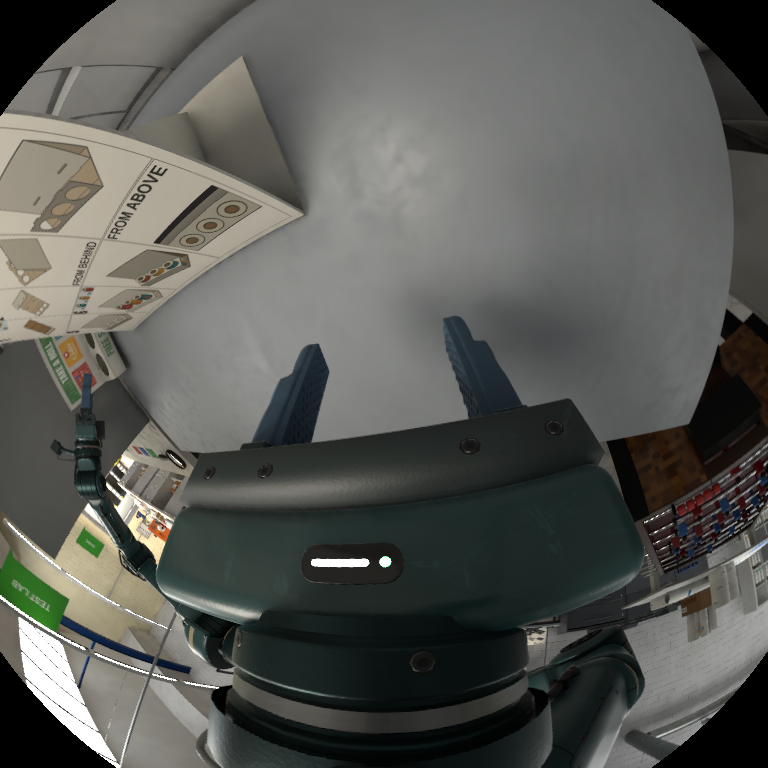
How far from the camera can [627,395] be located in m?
0.236

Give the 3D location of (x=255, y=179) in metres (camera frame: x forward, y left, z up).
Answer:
(0.189, 0.116, 0.184)

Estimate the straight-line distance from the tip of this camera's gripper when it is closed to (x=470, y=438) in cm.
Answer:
9.9

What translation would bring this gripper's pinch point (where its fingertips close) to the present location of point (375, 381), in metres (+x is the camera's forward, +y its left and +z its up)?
(0.159, 0.009, -0.018)

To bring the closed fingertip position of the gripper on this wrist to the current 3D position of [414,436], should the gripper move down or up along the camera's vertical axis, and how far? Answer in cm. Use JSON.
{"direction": "down", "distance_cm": 3.3}

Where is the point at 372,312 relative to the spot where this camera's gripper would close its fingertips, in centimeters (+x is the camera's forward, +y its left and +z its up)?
(10.6, 1.0, 4.6)

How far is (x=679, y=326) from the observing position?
16.9 cm

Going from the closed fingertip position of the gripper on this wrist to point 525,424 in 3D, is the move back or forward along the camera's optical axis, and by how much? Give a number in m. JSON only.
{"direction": "back", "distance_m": 0.092}

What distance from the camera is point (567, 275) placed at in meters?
0.188

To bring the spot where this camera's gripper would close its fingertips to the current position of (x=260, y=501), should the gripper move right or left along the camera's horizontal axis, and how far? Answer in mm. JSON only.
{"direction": "left", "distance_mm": 28}

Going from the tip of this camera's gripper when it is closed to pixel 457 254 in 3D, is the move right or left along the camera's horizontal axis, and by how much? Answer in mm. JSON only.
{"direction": "right", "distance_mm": 60}

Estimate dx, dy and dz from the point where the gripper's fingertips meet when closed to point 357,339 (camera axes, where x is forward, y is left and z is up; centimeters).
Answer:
(12.9, 2.6, 2.4)

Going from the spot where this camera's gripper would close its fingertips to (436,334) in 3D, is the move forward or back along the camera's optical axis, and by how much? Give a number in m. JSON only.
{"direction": "forward", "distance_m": 0.105}

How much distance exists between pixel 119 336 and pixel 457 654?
0.685m

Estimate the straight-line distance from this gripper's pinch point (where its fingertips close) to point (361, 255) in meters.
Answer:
0.117

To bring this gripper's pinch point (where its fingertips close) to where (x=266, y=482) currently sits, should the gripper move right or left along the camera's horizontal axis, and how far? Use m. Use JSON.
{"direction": "left", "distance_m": 0.028}

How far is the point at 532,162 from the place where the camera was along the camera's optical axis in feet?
0.464

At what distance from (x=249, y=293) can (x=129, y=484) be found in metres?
5.929

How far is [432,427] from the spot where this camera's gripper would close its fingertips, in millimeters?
92

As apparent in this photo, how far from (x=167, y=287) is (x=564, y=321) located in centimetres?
43.4
